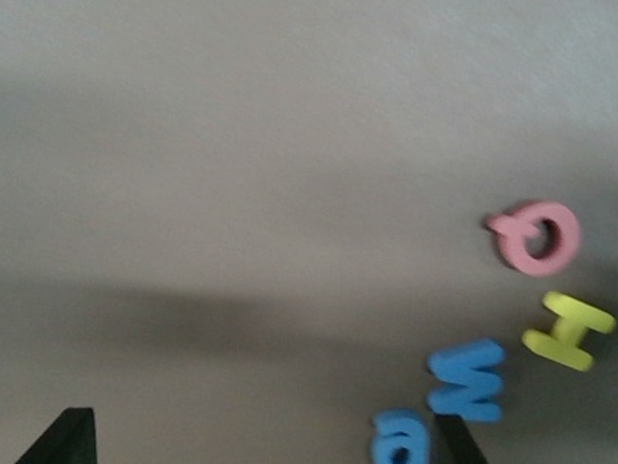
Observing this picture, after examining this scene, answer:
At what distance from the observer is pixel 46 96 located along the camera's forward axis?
0.21m

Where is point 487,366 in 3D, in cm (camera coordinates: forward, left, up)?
(26.5, -8.3, -6.2)

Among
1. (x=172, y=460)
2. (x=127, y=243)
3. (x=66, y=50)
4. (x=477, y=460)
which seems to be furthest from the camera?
(x=172, y=460)

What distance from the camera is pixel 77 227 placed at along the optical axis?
8.93 inches

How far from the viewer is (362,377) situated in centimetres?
25.9

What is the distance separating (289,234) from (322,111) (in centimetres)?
5.2

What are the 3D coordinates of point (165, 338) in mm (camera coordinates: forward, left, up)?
(243, 61, -45)

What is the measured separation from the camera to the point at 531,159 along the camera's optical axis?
0.24 meters

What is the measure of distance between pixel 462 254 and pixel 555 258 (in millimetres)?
39

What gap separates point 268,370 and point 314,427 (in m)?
0.04

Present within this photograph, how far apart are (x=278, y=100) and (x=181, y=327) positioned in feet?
0.34

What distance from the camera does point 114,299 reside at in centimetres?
23.6

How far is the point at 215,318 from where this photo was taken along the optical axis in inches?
9.60

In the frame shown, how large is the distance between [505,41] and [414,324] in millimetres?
125

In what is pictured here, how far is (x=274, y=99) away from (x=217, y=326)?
98 mm

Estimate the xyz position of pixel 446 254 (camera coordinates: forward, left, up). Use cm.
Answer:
(24.9, -6.0, -0.9)

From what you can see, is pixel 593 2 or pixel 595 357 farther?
pixel 595 357

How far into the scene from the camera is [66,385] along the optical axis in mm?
244

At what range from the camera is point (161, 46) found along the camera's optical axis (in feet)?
0.70

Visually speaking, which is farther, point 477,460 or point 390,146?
point 390,146

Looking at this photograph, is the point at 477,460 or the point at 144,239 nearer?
the point at 477,460

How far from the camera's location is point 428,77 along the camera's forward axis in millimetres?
228

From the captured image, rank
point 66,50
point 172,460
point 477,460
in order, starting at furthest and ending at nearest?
point 172,460 > point 66,50 > point 477,460
